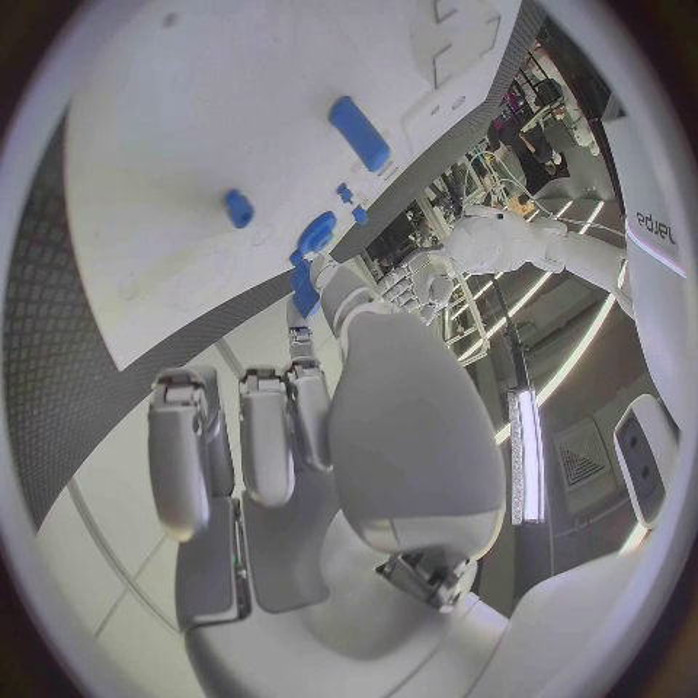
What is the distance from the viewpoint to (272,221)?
158 millimetres

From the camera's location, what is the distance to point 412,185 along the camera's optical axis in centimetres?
41.2

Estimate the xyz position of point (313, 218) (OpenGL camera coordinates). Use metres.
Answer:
(-0.034, 0.127, -0.218)

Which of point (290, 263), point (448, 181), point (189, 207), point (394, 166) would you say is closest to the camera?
point (189, 207)

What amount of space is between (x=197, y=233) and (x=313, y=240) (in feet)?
0.544

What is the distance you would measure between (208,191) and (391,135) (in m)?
0.187

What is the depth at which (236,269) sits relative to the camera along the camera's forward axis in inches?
6.87

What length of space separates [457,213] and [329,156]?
30.72 inches

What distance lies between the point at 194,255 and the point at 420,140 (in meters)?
0.284

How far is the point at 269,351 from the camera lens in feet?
3.653

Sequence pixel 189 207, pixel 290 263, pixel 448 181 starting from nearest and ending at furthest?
pixel 189 207 → pixel 290 263 → pixel 448 181

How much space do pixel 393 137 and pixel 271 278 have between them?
0.732 ft

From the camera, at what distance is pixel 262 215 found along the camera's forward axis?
0.452ft

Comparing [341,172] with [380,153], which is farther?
[341,172]

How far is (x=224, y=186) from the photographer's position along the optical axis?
7.8cm

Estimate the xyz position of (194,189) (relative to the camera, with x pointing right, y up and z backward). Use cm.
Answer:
(-6.8, 5.9, -6.3)

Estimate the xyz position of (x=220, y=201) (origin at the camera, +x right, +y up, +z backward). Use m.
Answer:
(-0.067, 0.066, -0.085)

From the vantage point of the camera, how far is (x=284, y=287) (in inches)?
15.48

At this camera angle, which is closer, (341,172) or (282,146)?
(282,146)

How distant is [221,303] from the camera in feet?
0.674

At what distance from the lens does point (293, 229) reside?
0.660 feet

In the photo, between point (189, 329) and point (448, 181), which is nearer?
point (189, 329)

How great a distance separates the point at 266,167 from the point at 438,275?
31.0cm
